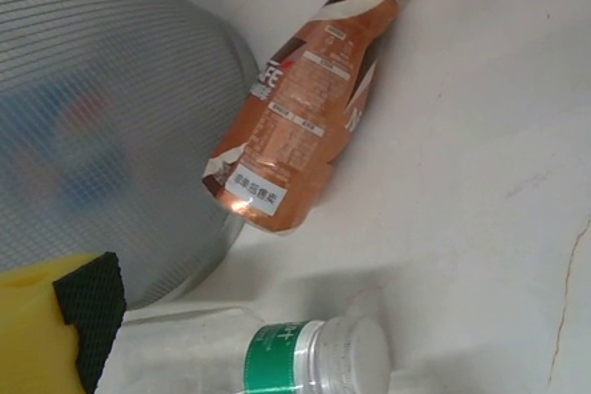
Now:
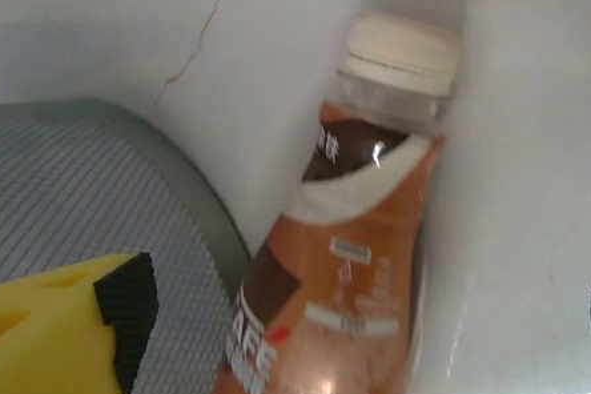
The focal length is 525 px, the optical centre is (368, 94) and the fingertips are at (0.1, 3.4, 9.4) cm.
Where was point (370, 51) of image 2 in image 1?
out of view
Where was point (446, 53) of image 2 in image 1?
out of view
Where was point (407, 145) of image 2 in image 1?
out of view
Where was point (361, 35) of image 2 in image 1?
out of view
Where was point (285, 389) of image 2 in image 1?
[281, 91]
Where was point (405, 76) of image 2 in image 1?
out of view
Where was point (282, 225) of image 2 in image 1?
[306, 25]
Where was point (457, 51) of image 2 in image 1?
out of view
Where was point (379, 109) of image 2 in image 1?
out of view
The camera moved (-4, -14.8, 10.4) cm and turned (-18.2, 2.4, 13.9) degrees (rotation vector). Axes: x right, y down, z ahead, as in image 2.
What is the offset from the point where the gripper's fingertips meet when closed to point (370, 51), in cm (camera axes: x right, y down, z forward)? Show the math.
Same point in image 1: out of view, so can't triangulate
Estimated depth: about 14.0 cm
Right of the camera = (x - centre x) * depth / focal length = (370 - 368) * 14.0 / 525 = 0.1 cm
Down from the camera = (y - centre y) * depth / focal length = (51 - 94) * 14.0 / 525 = -1.1 cm
Offset = (right, down, depth) - fingertips = (0.1, -1.1, 14.0) - (0.1, 3.4, 9.4) = (0.0, -4.5, 4.6) cm
Is that point where the fingertips would close? no
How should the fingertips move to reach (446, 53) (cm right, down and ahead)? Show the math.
Same point in image 1: out of view, so can't triangulate
Estimated depth: about 14.3 cm
Right of the camera = (x - centre x) * depth / focal length = (446 - 368) * 14.3 / 525 = 2.1 cm
Down from the camera = (y - centre y) * depth / focal length = (53 - 94) * 14.3 / 525 = -1.1 cm
Offset = (right, down, depth) - fingertips = (2.1, -1.1, 14.3) - (0.1, 3.4, 9.4) = (2.0, -4.5, 4.9) cm
Is that point where the fingertips would close? no
